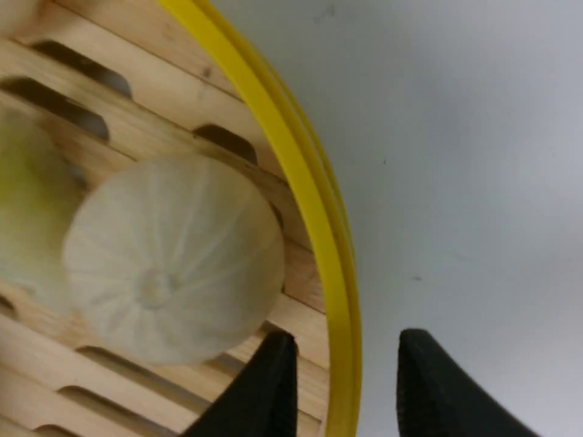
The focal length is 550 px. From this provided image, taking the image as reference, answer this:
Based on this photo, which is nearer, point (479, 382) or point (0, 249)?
point (0, 249)

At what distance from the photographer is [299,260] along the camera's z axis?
0.560 feet

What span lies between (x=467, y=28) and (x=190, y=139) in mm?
92

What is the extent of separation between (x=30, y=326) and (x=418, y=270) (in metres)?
0.127

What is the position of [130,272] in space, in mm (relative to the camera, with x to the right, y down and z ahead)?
(-37, 12, 128)

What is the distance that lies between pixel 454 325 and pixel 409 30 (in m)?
0.098

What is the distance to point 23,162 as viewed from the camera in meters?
0.149

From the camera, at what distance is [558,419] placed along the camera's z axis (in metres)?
0.193

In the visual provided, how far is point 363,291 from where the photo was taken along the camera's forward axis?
184 mm

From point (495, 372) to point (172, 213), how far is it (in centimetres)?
12.8

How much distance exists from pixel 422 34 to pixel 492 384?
0.396 feet

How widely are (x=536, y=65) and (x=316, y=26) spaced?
0.070m

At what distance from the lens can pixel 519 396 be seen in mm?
191

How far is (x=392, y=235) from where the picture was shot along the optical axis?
18.0 cm

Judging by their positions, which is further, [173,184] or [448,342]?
[448,342]

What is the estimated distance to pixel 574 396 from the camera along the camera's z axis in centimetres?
19.1

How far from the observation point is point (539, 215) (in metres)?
0.178

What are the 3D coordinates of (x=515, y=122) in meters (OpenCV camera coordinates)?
(0.072, -0.031, 0.174)

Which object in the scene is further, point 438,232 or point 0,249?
point 438,232

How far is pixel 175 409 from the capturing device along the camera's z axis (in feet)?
0.604

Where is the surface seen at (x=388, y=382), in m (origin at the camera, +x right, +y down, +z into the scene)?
(0.034, 0.058, 0.191)
